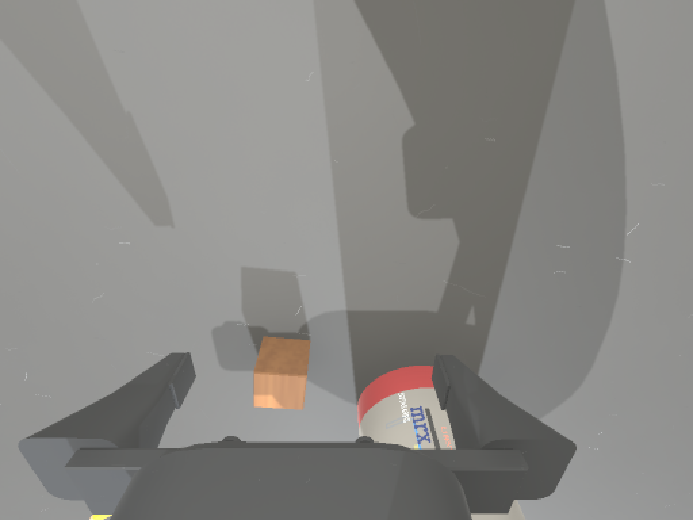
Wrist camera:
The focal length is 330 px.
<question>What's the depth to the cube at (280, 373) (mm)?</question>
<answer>It's about 150 mm away.</answer>
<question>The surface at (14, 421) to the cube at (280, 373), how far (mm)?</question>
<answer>About 180 mm.</answer>
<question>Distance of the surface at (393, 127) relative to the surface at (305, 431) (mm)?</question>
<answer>My estimate is 185 mm.</answer>
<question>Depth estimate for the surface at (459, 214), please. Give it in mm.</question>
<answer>It's roughly 140 mm from the lens.</answer>
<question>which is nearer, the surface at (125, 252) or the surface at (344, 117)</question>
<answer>Should be the surface at (344, 117).</answer>
